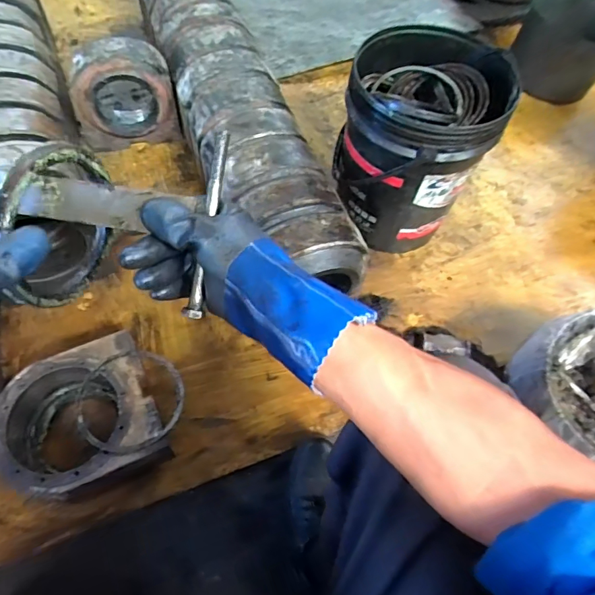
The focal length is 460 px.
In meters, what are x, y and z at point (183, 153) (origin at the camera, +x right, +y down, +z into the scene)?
(-0.303, -0.382, 1.212)

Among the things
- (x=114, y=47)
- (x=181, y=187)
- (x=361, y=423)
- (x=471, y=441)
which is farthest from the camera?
(x=181, y=187)

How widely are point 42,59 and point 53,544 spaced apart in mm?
1046

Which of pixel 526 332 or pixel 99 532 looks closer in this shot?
pixel 99 532

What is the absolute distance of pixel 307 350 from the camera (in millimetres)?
316

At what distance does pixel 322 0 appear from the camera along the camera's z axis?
170.5 cm

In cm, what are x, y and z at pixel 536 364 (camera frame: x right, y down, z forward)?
(42.3, 11.8, 81.0)

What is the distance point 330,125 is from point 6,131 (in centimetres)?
82.3

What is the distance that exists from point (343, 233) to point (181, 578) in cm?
63.0

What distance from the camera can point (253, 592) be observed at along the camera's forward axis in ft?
2.389

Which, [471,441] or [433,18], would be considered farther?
[433,18]

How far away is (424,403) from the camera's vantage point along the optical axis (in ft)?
1.032

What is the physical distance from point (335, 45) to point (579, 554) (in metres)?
1.674

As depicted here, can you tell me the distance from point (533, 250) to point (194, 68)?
0.940 m

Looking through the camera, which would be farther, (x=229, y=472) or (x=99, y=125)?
(x=99, y=125)

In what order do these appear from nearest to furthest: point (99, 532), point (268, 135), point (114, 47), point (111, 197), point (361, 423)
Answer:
point (361, 423) < point (111, 197) < point (99, 532) < point (268, 135) < point (114, 47)

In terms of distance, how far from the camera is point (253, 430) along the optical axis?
0.858 metres

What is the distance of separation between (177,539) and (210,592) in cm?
9.4

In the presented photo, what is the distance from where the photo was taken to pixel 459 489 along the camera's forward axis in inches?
11.80

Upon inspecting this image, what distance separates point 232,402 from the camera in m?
0.853

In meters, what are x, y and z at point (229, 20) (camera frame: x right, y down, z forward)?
(-0.167, -0.676, 1.119)

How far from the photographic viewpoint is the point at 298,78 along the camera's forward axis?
1436 mm

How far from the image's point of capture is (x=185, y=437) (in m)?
0.819
